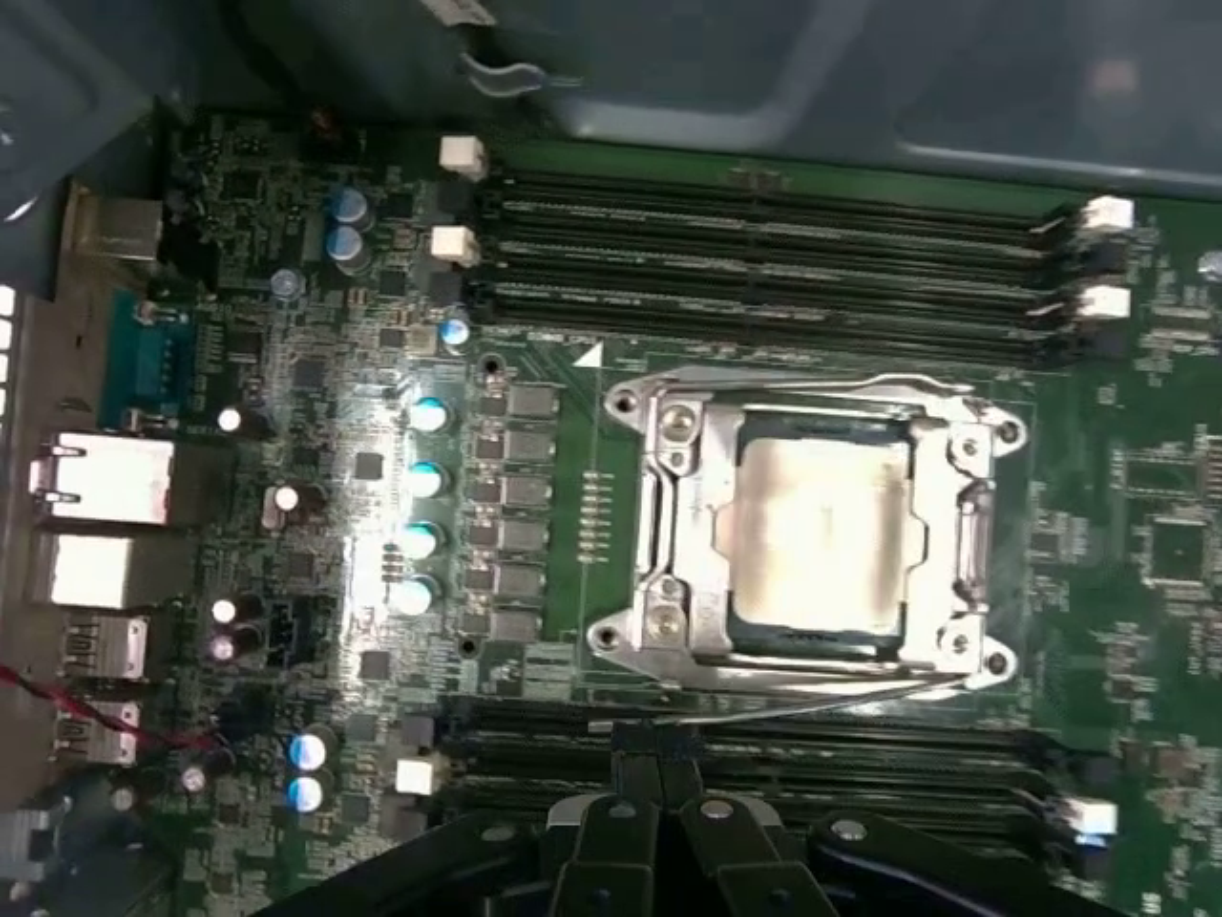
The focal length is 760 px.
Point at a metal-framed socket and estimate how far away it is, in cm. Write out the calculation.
Position in the image: (657, 526)
Opposite edges: (638, 531), (989, 549)
Size in the image = sqrt((989 - 638)^2 + (549 - 531)^2) = 351 px
True size ≈ 8.4 cm
Distance from the camera = focal length * true size / size in the image = 760 * 8.4 / 351 = 18.2 cm
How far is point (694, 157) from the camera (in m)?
0.186
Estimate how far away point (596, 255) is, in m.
0.183
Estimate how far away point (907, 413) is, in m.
0.182
